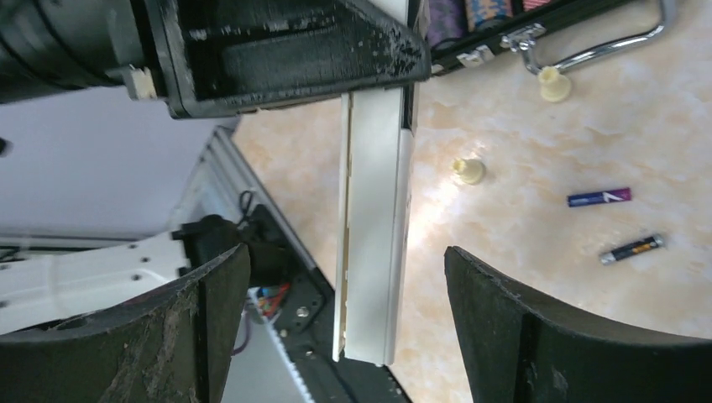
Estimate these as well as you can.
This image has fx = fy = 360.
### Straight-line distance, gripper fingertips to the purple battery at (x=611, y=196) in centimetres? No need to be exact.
Looks like 24 cm.

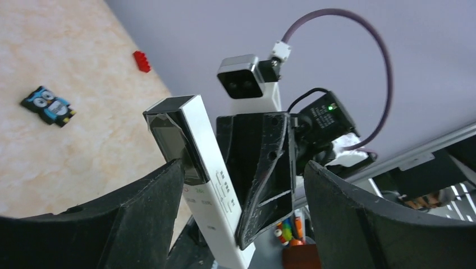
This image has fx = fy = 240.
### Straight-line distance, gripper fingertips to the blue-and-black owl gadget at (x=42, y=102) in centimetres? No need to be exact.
Looks like 44 cm.

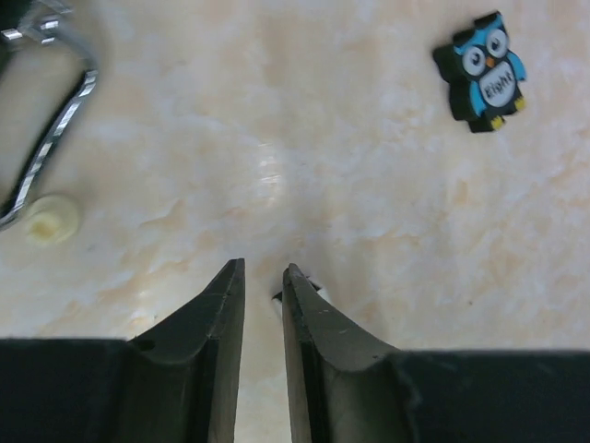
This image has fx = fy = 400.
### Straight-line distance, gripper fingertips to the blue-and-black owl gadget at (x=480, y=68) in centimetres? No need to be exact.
Looks like 22 cm.

